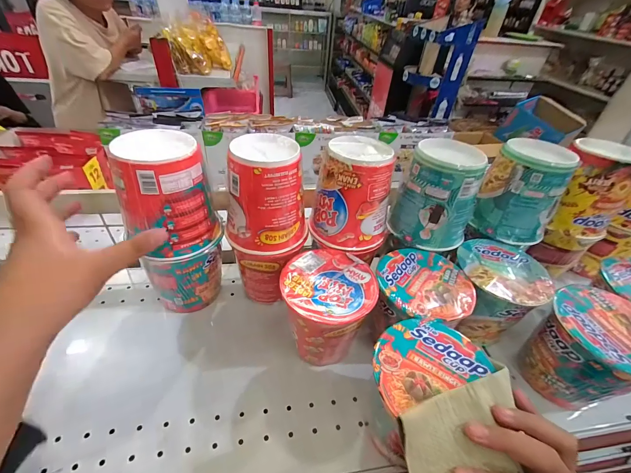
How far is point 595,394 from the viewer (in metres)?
0.300

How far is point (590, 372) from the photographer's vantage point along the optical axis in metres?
0.287

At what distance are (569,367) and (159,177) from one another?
45.2 centimetres

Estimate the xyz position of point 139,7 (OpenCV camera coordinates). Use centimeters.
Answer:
(-99.3, -129.2, 164.7)

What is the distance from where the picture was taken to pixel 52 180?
0.278 meters

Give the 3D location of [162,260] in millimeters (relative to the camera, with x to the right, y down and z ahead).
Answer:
(-165, 26, 316)

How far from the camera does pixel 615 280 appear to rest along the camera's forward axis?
35.0 cm

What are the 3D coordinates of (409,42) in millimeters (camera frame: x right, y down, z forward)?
(645, -1324, 1998)

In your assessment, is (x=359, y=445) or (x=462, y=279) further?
(x=462, y=279)

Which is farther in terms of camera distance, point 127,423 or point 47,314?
point 127,423

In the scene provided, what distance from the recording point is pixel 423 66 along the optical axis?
2.020 metres

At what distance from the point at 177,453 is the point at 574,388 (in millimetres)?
411

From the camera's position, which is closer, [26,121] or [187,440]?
[187,440]

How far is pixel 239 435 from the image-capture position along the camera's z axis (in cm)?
29.7

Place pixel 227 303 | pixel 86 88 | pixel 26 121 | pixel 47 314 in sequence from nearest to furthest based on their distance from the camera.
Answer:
pixel 47 314
pixel 227 303
pixel 86 88
pixel 26 121

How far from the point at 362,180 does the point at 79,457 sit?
38.1 centimetres

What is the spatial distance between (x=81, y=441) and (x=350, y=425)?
26.4cm

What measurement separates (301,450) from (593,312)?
0.338m

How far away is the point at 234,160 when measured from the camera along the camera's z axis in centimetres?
29.2

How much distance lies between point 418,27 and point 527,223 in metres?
2.047

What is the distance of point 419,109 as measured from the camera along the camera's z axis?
227.4cm

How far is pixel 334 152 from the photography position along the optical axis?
1.039 ft

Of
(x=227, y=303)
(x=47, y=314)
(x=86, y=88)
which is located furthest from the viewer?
(x=86, y=88)
